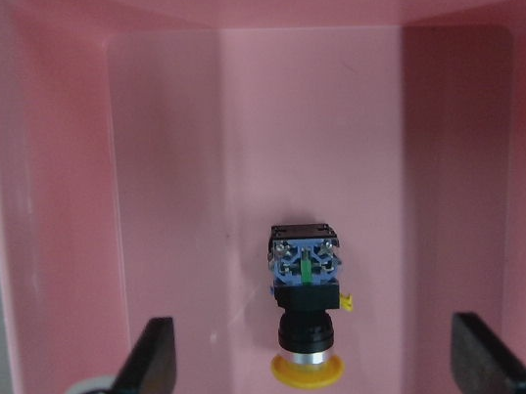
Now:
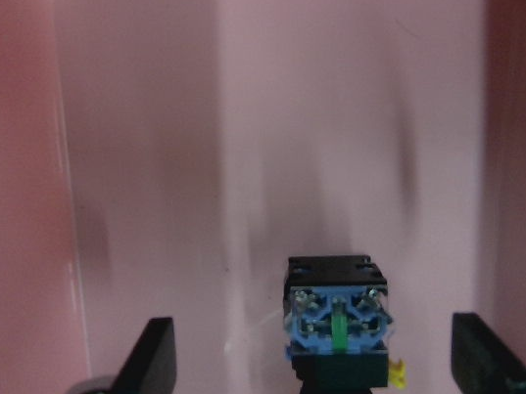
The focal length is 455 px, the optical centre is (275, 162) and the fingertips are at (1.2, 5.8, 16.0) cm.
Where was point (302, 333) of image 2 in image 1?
[281, 272]
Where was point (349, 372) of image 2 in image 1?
[313, 298]
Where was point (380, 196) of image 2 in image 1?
[334, 183]
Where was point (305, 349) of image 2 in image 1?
[284, 283]
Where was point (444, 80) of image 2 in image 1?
[374, 102]
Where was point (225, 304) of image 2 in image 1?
[227, 260]
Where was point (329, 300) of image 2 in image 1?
[299, 249]
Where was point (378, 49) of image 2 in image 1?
[330, 81]
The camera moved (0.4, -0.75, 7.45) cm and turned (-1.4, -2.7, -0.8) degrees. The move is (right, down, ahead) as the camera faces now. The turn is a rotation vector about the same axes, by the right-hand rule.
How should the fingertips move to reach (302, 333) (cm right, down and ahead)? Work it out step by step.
Match in image 1: (281, 272)
Lens distortion: small
With the camera's turn undone = (281, 272) rotated by (1.4, 2.7, 0.8) degrees = (301, 261)
Parallax in y = 261 - 333 = -72 px
Pixels from centre = 261 - 162 = 99 px
Depth = (focal length · move down - pixels from centre · move ahead) / parallax = (455 · (-0.75) - 99 · 7.45) / (-72) = (-341.25 - 737.55) / (-72) = -1078.8 / (-72) = 15.0 cm
Right of the camera = (x - centre x) · depth / focal length = (302 - 275) · 15.0 / 455 = 0.9 cm
Down from the camera = (y - centre y) · depth / focal length = (333 - 162) · 15.0 / 455 = 5.6 cm
From the fingertips = (right, down, depth) - fingertips = (0.9, 5.6, 15.0) - (1.2, 5.8, 16.0) = (-0.3, -0.2, -1.0) cm
Between the fingers? yes
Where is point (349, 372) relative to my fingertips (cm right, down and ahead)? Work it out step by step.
Match in image 1: (313, 298)
Lens distortion: small
With the camera's turn undone = (313, 298) rotated by (1.4, 2.7, 0.8) degrees = (333, 287)
Parallax in y = 287 - 372 = -85 px
Pixels from centre = 287 - 162 = 125 px
Depth = (focal length · move down - pixels from centre · move ahead) / parallax = (455 · (-0.75) - 125 · 7.45) / (-85) = (-341.25 - 931.25) / (-85) = -1272.5 / (-85) = 15.0 cm
Right of the camera = (x - centre x) · depth / focal length = (349 - 275) · 15.0 / 455 = 2.4 cm
Down from the camera = (y - centre y) · depth / focal length = (372 - 162) · 15.0 / 455 = 6.9 cm
From the fingertips = (right, down, depth) - fingertips = (2.4, 6.9, 15.0) - (1.2, 5.8, 16.0) = (1.2, 1.1, -1.0) cm
Between the fingers? maybe
